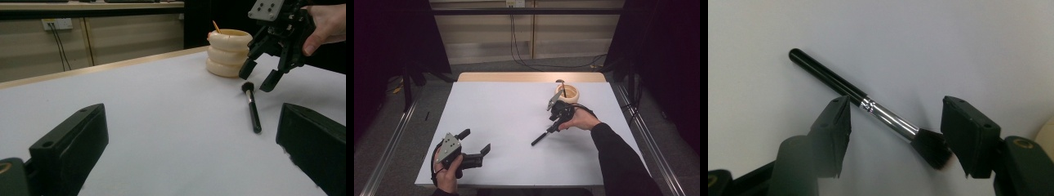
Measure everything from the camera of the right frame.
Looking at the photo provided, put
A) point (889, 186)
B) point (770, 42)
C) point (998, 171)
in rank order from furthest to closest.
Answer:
point (770, 42) > point (889, 186) > point (998, 171)

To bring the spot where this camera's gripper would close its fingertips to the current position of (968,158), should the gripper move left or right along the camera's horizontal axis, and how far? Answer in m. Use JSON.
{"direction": "right", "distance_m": 0.029}

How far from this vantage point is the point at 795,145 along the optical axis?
6.2cm

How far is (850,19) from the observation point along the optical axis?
153 mm

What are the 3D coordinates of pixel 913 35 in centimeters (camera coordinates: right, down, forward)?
(2.8, -5.2, 14.8)

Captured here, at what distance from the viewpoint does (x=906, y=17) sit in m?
0.15

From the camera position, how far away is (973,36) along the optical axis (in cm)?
14.6

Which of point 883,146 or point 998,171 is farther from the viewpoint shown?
point 883,146

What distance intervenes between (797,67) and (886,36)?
0.263 feet

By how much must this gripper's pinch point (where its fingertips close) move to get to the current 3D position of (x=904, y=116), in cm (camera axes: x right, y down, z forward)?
(1.0, 0.9, 2.8)

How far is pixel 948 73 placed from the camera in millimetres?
143

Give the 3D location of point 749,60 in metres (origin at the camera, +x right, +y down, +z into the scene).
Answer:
(-0.115, -0.032, 0.154)

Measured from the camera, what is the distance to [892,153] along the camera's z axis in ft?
0.45

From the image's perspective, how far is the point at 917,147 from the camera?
12.8 cm

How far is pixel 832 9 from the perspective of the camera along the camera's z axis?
156 millimetres

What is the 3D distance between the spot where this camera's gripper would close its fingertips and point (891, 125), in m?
0.02

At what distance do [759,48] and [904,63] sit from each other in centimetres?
12.8

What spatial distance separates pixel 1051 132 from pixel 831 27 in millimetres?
181

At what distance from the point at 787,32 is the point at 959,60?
14.9 cm

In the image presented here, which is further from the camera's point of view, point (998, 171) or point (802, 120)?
point (802, 120)

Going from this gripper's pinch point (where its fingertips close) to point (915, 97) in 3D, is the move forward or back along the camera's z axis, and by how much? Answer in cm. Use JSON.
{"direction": "forward", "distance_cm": 3.0}

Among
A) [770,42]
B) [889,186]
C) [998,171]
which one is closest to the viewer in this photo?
[998,171]

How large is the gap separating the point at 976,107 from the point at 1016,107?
31 mm

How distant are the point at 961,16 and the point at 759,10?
17.9cm

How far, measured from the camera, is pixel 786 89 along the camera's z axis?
0.487ft

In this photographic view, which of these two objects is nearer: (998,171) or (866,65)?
(998,171)

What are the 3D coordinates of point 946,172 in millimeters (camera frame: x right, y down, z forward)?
(49, 57, 134)
